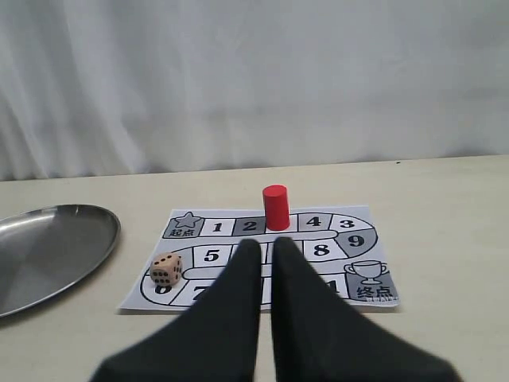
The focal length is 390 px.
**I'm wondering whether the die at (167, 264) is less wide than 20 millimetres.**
No

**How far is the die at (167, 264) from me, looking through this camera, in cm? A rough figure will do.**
I'd say 45 centimetres.

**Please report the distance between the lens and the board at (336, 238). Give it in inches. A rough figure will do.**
About 20 inches.

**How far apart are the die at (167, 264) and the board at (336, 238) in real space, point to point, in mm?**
Just about 215 millimetres.

